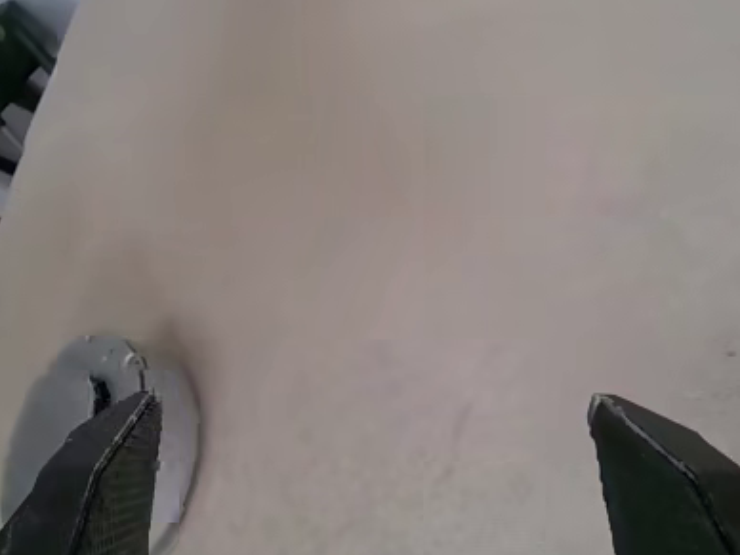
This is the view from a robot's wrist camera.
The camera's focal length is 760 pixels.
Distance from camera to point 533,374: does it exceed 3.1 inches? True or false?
True.
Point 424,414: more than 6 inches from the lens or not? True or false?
True.
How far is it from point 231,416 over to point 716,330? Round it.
7 inches.
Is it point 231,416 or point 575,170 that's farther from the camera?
Point 231,416.
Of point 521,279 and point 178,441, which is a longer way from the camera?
Point 178,441.
